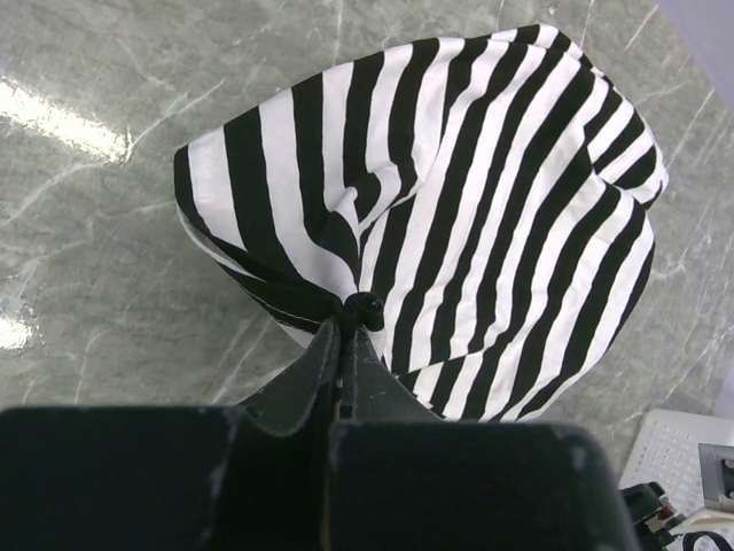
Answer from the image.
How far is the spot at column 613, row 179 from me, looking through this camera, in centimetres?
~41.3 centimetres.

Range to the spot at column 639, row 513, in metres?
~0.289 metres.

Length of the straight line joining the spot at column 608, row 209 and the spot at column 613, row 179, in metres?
~0.028 metres.

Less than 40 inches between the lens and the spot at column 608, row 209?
Yes.

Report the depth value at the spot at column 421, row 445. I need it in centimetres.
~3.2 centimetres.

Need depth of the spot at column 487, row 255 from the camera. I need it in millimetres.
~366 millimetres.

